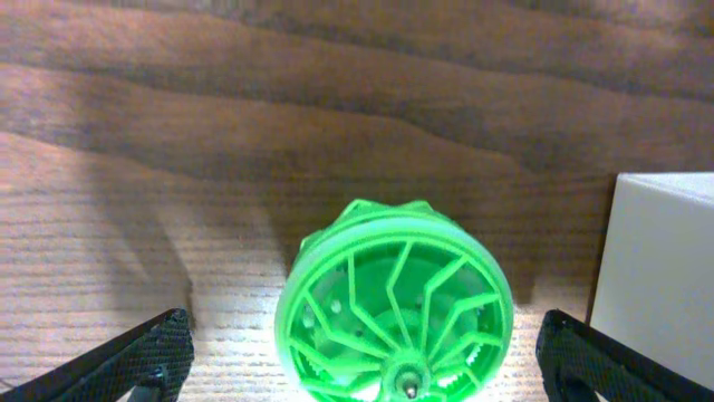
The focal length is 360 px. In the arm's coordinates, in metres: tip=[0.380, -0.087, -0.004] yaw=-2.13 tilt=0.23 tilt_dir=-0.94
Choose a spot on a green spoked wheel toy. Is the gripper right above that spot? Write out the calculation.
Green spoked wheel toy: pixel (396, 302)
Where the gripper would land: (356, 330)
Offset right in the image ≈ 0.008 m
Offset up in the image ≈ 0.016 m
Image right, in the arm's axes = (cos(yaw), sin(yaw)) = (cos(-2.13), sin(-2.13)) = (-0.531, -0.848)
Image up, in the arm's axes = (-sin(yaw), cos(yaw)) = (0.848, -0.531)
Move = offset right × image right + offset up × image up = 0.008 × (-0.531, -0.848) + 0.016 × (0.848, -0.531) = (0.009, -0.015) m
Goal = tip + move = (0.380, -0.087) + (0.009, -0.015) = (0.389, -0.102) m
Length of the move = √(0.009² + (-0.015)²) = 0.017 m
Lined up (within 0.02 m)? 0.017 < 0.02, so yes
